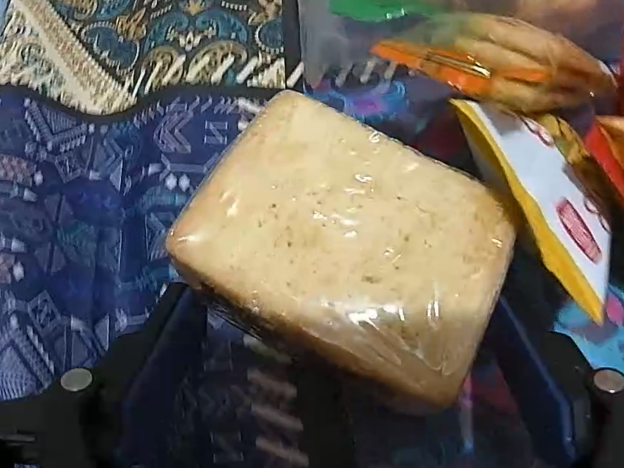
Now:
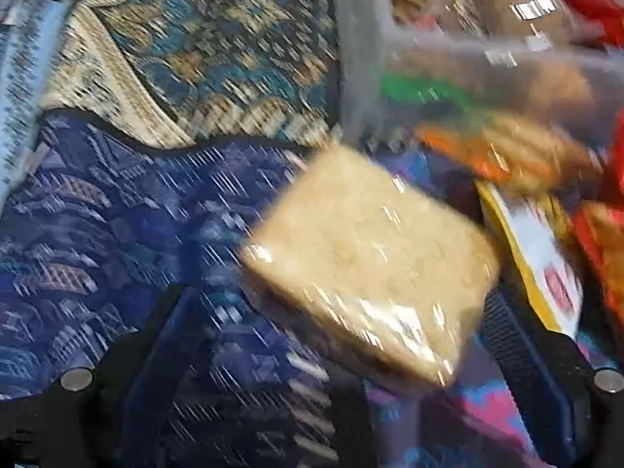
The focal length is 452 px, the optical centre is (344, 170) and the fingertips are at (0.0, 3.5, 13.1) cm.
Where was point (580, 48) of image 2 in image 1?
out of view
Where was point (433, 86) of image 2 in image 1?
[402, 2]
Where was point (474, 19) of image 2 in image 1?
out of view
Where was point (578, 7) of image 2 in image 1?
out of view
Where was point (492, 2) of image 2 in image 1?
out of view
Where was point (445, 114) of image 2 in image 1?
[413, 26]
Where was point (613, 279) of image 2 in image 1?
out of view
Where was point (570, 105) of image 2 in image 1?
[570, 13]
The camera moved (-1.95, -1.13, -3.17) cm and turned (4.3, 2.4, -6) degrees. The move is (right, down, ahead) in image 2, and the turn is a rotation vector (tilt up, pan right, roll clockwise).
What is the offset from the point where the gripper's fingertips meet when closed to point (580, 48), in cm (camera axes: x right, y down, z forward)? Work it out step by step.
Match in image 1: out of view, so can't triangulate
Depth ≈ 18.2 cm
Right of the camera ≈ 10.8 cm
Down from the camera ≈ -5.6 cm
From the fingertips = (right, down, depth) - fingertips = (10.8, -5.6, 18.2) - (0.0, 3.5, 13.1) = (10.8, -9.1, 5.1) cm
Would closing now pinch that exact spot? no
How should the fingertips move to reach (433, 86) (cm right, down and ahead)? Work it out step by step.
Match in image 1: (402, 2)
Lens distortion: too large to triangulate
Depth ≈ 17.6 cm
Right of the camera ≈ 3.6 cm
Down from the camera ≈ -3.4 cm
From the fingertips = (right, down, depth) - fingertips = (3.6, -3.4, 17.6) - (0.0, 3.5, 13.1) = (3.6, -6.9, 4.5) cm
Would closing now pinch that exact spot? no
